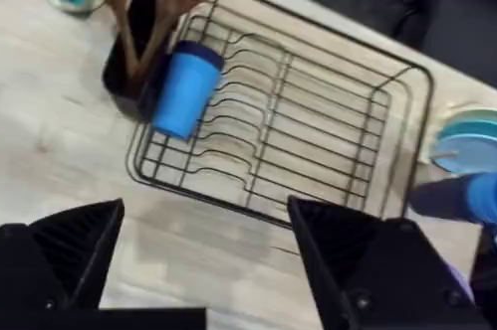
How far should the jaws open to grab the dark navy cup at (197,63), in cm? Tell me briefly.
The dark navy cup at (197,63) is roughly 6.3 cm across.
Depth estimate for the dark navy cup at (197,63), please. [cm] Use a full sentence.
The depth of the dark navy cup at (197,63) is 46.5 cm.
distance from the dark navy cup at (197,63) to the rack at (310,110), in cm? Use a full sentence.
A string stretched from the dark navy cup at (197,63) to the rack at (310,110) would measure 24.3 cm.
Report the longest visible dimension of the dark navy cup at (197,63). [cm] Use a full sentence.
Judging from the image, the dark navy cup at (197,63) is about 12.4 cm long.
I want to know how far the rack is from the camera. [cm] Tell me briefly.
The rack is at a depth of 61.5 cm.
